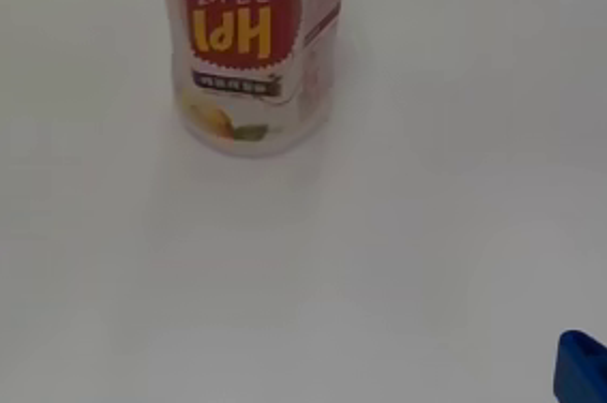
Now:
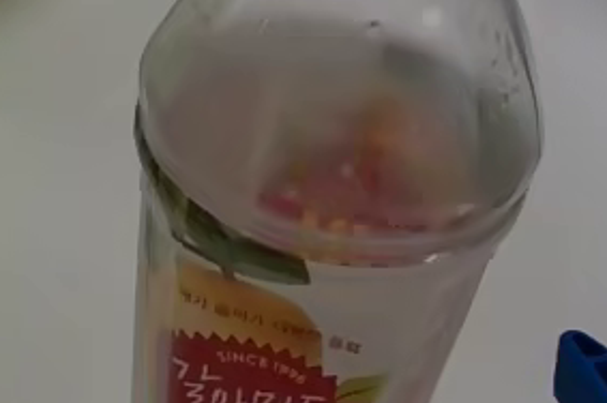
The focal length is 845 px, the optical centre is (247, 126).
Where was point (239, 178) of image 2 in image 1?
out of view
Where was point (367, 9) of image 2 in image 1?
out of view
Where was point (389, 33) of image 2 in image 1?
out of view
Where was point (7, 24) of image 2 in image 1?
out of view
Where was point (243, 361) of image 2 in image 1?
out of view
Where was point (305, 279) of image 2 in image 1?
out of view
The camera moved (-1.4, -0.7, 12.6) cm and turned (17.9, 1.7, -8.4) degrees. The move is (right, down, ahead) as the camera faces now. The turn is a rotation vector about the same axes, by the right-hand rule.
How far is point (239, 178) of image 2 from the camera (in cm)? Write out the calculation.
In image 1: out of view, so can't triangulate
Depth by eye ≈ 12.0 cm
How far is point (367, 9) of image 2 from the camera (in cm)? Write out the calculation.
In image 1: out of view, so can't triangulate
Depth by eye ≈ 11.4 cm
